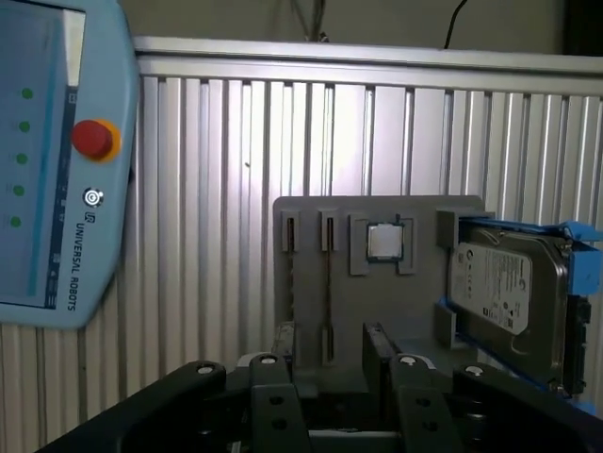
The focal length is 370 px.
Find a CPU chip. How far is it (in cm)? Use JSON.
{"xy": [385, 242], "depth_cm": 35.1}
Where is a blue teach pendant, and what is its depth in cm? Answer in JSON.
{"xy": [47, 189], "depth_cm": 32.1}
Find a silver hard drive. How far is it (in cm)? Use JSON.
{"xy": [495, 284], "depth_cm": 28.7}
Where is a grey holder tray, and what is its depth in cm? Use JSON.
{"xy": [377, 302], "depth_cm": 36.6}
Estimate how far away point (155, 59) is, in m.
0.34
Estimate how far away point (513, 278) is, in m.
0.27
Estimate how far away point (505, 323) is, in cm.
27.5
